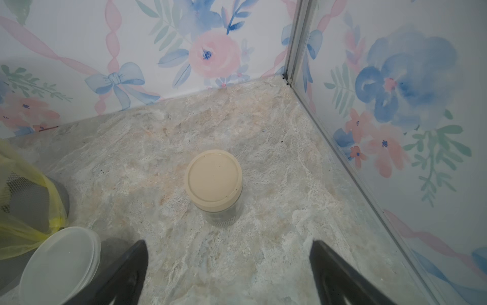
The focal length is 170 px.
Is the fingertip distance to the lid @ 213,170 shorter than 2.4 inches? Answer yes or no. no
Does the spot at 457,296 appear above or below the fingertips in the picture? below
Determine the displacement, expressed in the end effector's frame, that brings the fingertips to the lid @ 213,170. left by 1.1 inches, down by 1.6 inches, forward by 5.5 inches
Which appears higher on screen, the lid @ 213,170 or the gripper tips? the lid @ 213,170
